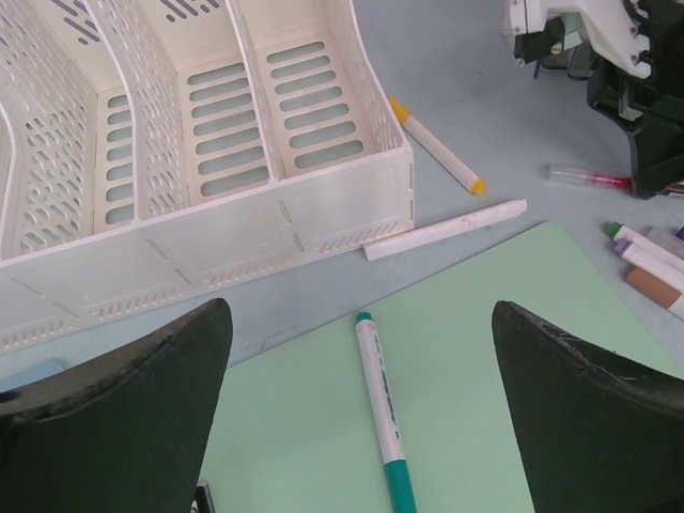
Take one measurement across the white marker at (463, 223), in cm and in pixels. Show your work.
Actual size: about 12.1 cm
Edge pixels: (366, 253), (526, 205)
Size in pixels = sqrt((526 - 366)^2 + (253 - 205)^2) = 167 px
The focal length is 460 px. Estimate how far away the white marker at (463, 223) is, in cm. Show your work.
Depth = focal length * actual size / size in pixels = 460 * 12.1 / 167 = 33.3 cm
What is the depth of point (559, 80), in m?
0.404
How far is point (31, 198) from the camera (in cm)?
29.9
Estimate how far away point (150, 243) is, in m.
0.269
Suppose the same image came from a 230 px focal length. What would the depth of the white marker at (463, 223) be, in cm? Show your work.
Depth = focal length * actual size / size in pixels = 230 * 12.1 / 167 = 16.7 cm
